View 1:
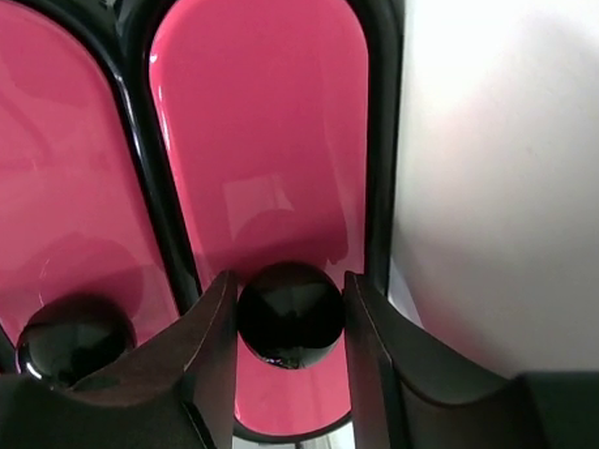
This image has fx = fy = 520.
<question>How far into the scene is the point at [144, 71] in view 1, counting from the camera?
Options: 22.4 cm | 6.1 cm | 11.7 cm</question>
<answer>11.7 cm</answer>
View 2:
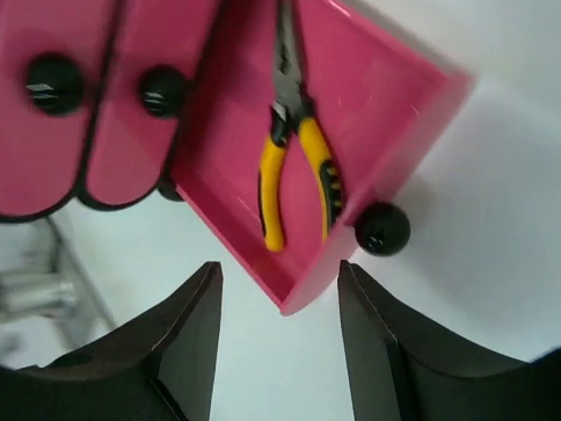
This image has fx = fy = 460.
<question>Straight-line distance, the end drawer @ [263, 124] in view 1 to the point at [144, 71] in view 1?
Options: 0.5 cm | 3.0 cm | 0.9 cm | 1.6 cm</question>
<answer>3.0 cm</answer>
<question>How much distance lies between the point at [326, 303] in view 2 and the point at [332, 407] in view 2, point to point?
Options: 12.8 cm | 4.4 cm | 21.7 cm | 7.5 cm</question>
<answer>7.5 cm</answer>
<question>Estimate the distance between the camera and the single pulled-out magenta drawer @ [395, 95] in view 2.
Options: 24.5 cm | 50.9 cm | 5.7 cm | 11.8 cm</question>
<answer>24.5 cm</answer>
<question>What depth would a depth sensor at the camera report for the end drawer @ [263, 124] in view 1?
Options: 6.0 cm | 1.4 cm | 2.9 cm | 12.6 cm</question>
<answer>12.6 cm</answer>
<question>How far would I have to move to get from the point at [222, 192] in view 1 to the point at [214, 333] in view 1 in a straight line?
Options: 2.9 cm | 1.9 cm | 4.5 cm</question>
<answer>4.5 cm</answer>
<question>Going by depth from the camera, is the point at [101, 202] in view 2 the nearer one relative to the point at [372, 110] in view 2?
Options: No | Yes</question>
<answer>No</answer>
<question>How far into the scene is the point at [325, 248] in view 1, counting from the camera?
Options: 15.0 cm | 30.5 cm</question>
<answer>15.0 cm</answer>
